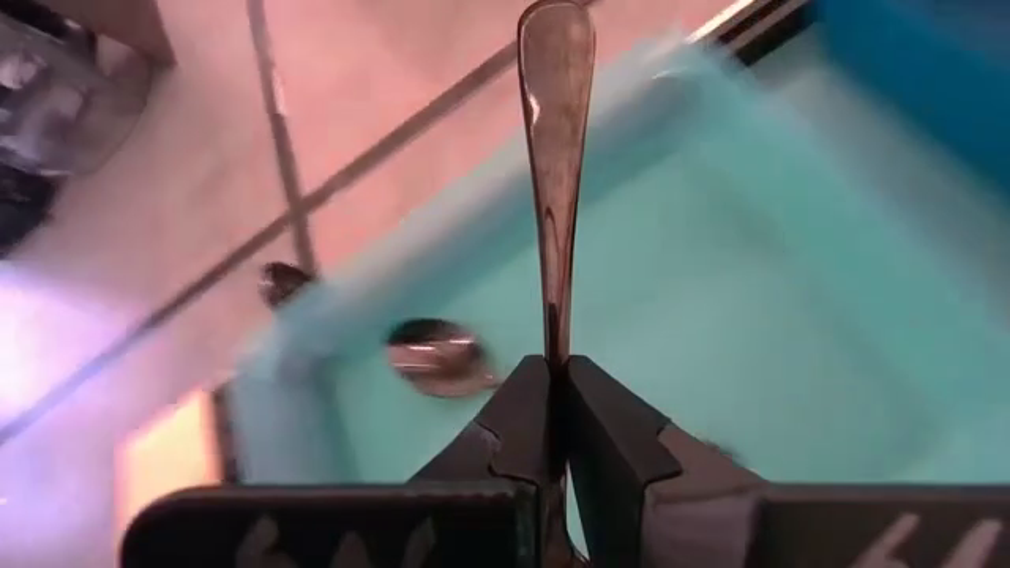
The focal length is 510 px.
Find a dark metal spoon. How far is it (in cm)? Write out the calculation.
Pixel: (436, 352)
Edges: (389, 358), (486, 358)
Size in the image = 486 - 389 = 97 px
Actual size ≈ 5.3 cm
Distance from the camera = focal length * actual size / size in the image = 510 * 5.3 / 97 = 27.9 cm
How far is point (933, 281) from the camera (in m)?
0.20
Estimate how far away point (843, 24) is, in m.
0.20
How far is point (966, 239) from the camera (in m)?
0.20
